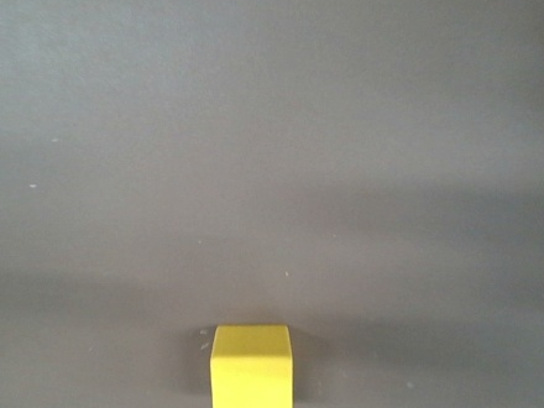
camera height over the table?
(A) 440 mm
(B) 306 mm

(B)

